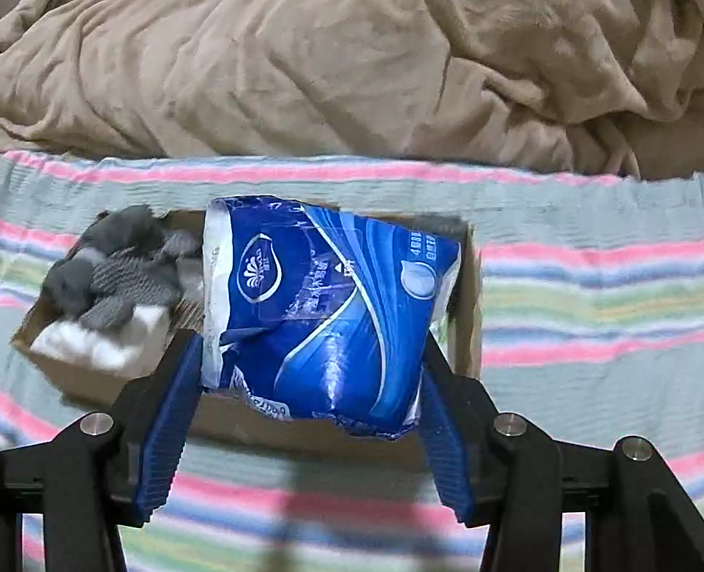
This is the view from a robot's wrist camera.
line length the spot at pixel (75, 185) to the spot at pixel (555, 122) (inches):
18.6
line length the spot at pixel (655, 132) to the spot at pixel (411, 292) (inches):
15.3
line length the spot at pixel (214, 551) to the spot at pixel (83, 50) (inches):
22.4
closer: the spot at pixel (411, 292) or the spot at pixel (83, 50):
spot at pixel (411, 292)
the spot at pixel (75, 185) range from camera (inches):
15.4
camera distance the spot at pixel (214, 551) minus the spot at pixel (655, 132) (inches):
-5.7
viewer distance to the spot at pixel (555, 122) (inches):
14.0
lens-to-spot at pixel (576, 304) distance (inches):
11.5
